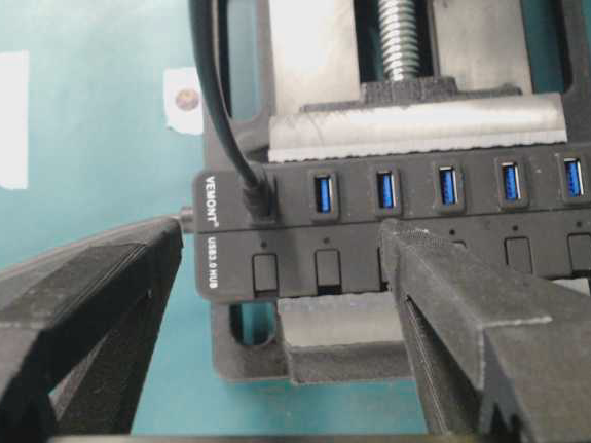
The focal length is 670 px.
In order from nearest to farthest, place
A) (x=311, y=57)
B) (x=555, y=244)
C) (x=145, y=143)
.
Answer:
1. (x=555, y=244)
2. (x=311, y=57)
3. (x=145, y=143)

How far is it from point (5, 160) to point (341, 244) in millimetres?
157

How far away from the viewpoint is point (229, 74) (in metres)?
0.287

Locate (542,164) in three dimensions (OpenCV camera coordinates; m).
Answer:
(0.081, -0.019, 0.220)

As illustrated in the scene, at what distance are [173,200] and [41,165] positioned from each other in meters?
0.059

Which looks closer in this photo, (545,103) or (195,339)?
(545,103)

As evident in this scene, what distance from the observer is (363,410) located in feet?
0.855

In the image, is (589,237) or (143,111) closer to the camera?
(589,237)

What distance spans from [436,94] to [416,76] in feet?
0.045

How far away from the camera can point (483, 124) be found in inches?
8.86

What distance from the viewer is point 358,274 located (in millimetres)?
216

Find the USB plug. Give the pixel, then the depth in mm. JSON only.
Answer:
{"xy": [258, 198], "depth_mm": 202}

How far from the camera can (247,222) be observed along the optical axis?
8.66 inches

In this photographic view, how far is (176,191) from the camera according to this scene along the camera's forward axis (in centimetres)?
27.9

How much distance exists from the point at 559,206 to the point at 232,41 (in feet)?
0.502

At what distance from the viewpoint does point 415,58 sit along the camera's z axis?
24.3 cm

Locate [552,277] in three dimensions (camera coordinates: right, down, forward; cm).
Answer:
(8.3, 1.8, 21.5)

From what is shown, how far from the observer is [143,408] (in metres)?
0.267

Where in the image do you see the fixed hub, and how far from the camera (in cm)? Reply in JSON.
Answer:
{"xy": [416, 196], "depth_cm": 22.0}
